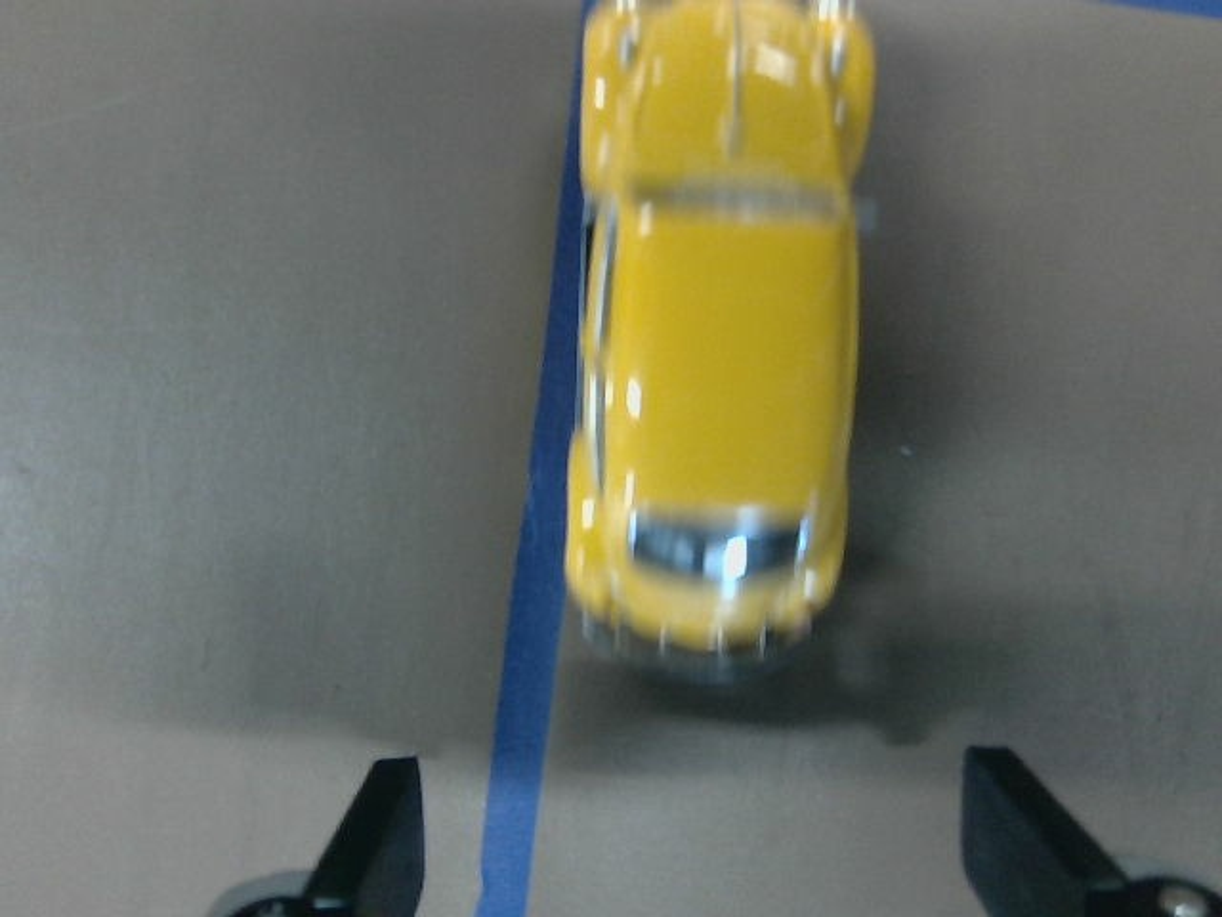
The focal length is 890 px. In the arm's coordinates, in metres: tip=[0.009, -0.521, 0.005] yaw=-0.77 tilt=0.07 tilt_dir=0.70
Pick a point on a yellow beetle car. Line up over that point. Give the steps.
Yellow beetle car: at (722, 363)
Spot straight below the gripper: (679, 750)
Error right in the picture ≈ 0.006 m
Error up in the picture ≈ 0.073 m
Picture right, in the arm's axes = (cos(yaw), sin(yaw)) = (cos(-0.77), sin(-0.77)) = (0.718, -0.696)
Picture up, in the arm's axes = (-sin(yaw), cos(yaw)) = (0.696, 0.718)
Move = error right × picture right + error up × picture up = 0.006 × (0.718, -0.696) + 0.073 × (0.696, 0.718) = (0.055, 0.048) m
Target = tip + move = (0.009, -0.521) + (0.055, 0.048) = (0.064, -0.473) m
Distance to move = √(0.055² + 0.048²) = 0.073 m
Lined up before moving (within 0.02 m)? 0.073 ≥ 0.02, so no
